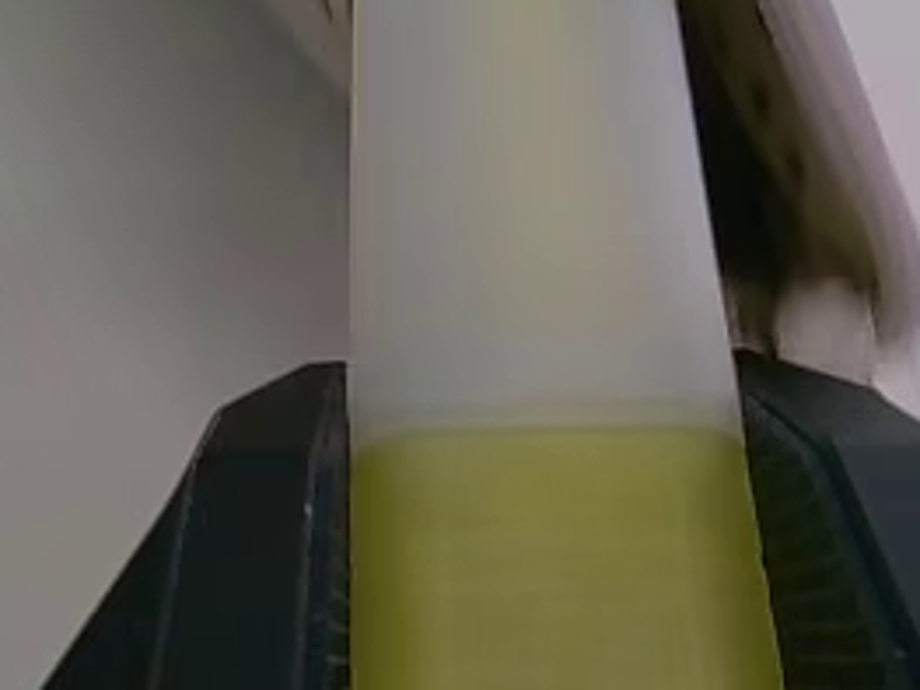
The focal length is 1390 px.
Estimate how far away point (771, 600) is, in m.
0.079
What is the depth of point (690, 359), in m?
0.085
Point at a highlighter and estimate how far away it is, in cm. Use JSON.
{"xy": [547, 681], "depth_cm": 7.4}
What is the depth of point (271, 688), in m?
0.063
